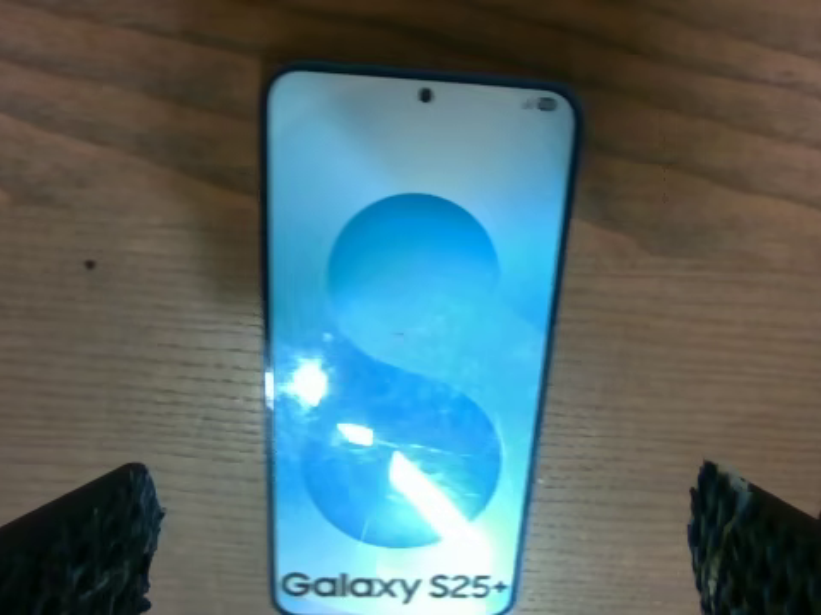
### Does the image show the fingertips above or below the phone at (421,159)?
below

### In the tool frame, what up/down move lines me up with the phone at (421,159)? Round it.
up by 5 cm

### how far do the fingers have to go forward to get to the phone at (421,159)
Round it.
approx. 6 cm

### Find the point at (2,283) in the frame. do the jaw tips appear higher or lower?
lower

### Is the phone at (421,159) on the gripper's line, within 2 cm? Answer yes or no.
no

